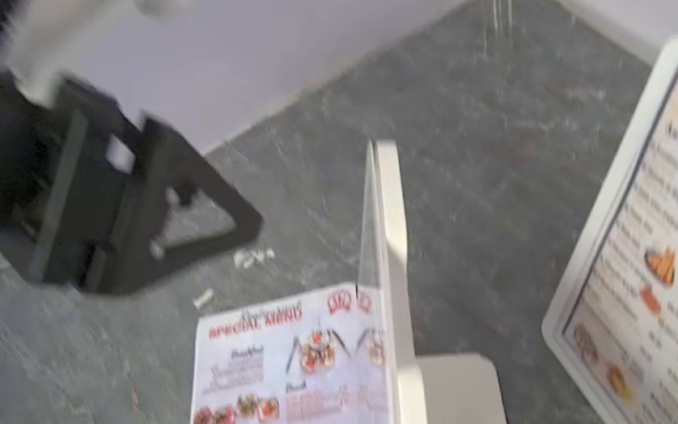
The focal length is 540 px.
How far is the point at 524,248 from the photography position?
436 millimetres

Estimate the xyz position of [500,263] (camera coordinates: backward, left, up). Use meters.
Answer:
(-0.433, -0.135, -0.040)

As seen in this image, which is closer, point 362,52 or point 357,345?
point 357,345

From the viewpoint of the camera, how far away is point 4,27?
7.52 inches

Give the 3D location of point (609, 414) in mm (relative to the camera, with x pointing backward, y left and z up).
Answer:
(-323, -177, -123)

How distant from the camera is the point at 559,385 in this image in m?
0.36

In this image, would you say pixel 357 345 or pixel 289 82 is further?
pixel 289 82

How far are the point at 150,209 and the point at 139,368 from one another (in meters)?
0.30

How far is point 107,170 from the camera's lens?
203 mm

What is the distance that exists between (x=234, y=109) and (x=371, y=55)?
17.5cm

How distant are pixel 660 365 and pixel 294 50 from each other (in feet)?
1.63

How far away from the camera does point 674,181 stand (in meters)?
0.24

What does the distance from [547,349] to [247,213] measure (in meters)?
0.24

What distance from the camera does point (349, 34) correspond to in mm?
665

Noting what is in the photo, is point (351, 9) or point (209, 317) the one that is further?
point (351, 9)

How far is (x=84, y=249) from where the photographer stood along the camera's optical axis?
0.20 meters

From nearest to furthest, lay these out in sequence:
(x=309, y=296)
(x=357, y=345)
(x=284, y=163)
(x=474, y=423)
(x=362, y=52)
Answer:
(x=474, y=423) → (x=357, y=345) → (x=309, y=296) → (x=284, y=163) → (x=362, y=52)

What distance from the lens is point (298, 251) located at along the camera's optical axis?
0.50 metres

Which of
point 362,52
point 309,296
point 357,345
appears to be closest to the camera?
point 357,345

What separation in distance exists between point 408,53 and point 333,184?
18.5 centimetres

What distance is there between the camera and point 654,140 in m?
0.25

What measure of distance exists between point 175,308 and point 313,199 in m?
0.15

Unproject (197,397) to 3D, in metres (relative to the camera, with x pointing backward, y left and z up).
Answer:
(-0.435, 0.110, -0.139)
